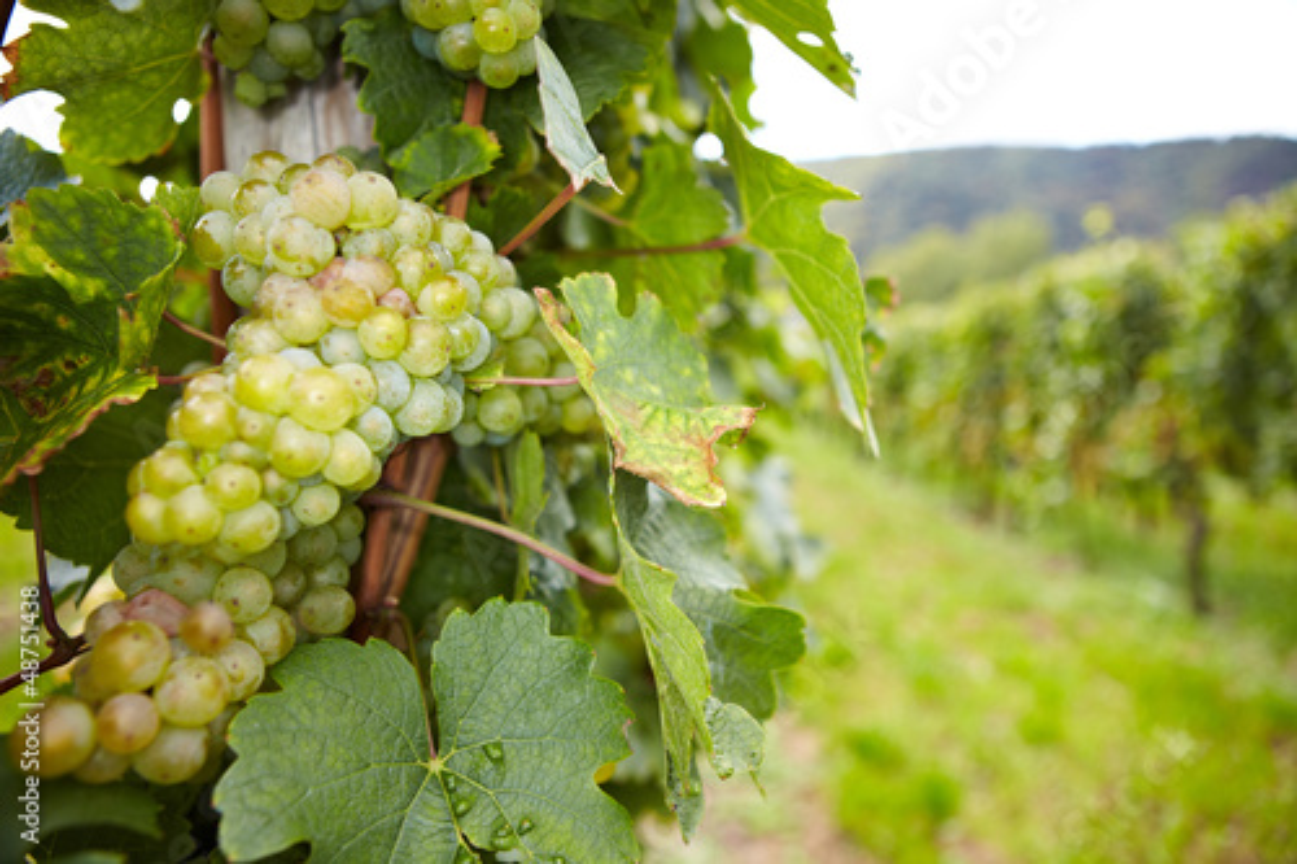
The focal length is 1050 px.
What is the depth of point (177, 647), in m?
0.211
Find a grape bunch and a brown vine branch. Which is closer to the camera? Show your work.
Grape bunch: pixel (294, 450), depth ~ 21.5 cm
Brown vine branch: pixel (208, 167), depth ~ 30.2 cm
Comparison: 21.5 < 30.2
Answer: grape bunch
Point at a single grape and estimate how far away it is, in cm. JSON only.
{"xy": [55, 738], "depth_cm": 18.6}
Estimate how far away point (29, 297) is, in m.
0.230
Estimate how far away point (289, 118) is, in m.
0.299
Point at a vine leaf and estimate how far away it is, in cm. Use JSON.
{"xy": [680, 678], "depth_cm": 23.8}
